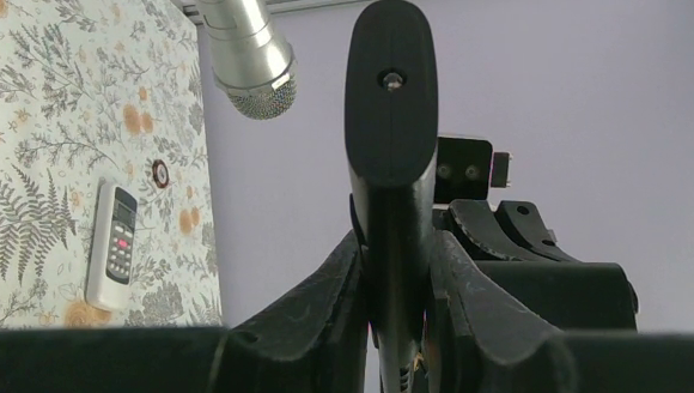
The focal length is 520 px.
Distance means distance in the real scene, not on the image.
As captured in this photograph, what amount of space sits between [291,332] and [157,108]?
2.433 ft

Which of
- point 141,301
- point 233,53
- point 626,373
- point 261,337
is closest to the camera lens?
point 626,373

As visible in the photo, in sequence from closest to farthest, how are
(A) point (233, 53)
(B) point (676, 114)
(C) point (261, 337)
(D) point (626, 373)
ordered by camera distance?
(D) point (626, 373) < (C) point (261, 337) < (A) point (233, 53) < (B) point (676, 114)

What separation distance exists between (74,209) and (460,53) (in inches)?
25.91

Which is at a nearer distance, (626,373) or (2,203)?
(626,373)

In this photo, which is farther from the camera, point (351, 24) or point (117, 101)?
point (351, 24)

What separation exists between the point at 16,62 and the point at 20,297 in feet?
0.676

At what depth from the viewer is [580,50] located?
881 millimetres

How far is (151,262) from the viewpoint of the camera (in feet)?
2.250

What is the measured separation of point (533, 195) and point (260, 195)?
0.480 meters

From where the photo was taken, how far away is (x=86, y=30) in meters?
0.608

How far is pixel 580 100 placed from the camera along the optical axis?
0.873 metres

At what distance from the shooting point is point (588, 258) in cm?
84.4

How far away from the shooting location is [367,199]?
8.1 cm

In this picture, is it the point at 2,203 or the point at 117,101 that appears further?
the point at 117,101

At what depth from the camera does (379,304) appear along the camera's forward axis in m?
0.111

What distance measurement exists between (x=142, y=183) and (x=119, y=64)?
0.152 metres

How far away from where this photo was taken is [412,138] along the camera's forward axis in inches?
3.05

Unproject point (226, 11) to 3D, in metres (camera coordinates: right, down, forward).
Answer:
(-0.059, -0.092, 0.261)

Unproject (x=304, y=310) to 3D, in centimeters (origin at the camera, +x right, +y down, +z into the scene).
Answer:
(-0.7, 1.8, 8.6)

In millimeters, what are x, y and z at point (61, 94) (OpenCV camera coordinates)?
(-285, -104, 550)

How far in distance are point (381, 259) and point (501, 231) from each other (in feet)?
0.570

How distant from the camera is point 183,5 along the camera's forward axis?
0.913m
